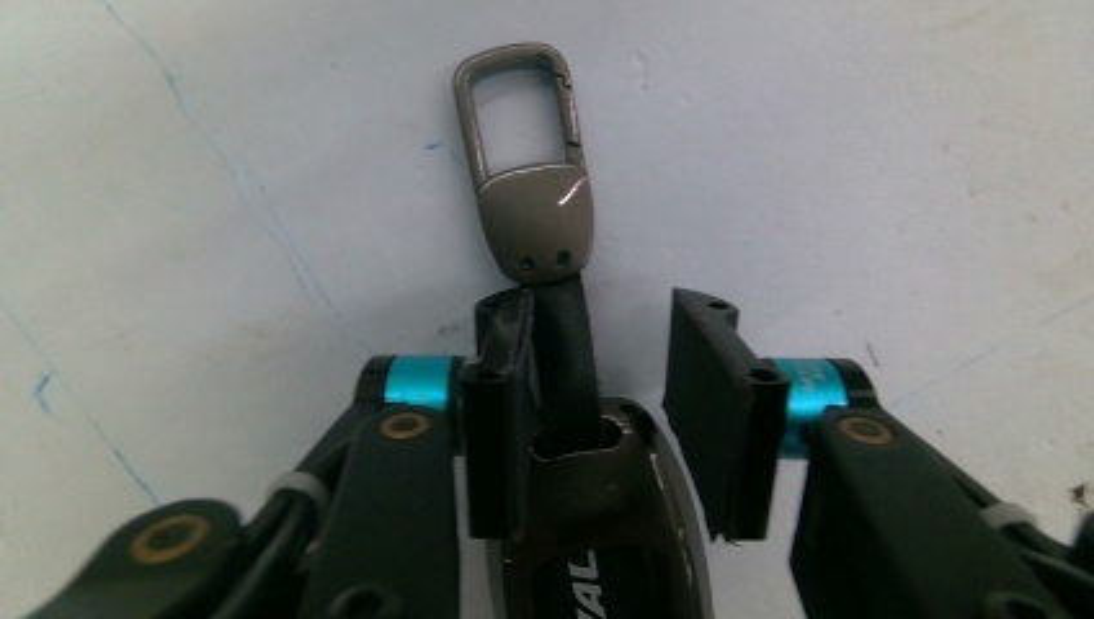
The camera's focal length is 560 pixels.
<question>Ignore everything else; how wide is the grey carabiner clip? Roughly is fine.</question>
<answer>2 centimeters</answer>
<question>So how far away from us is the grey carabiner clip in this picture? Roughly is fine.</question>
<answer>10 centimeters</answer>
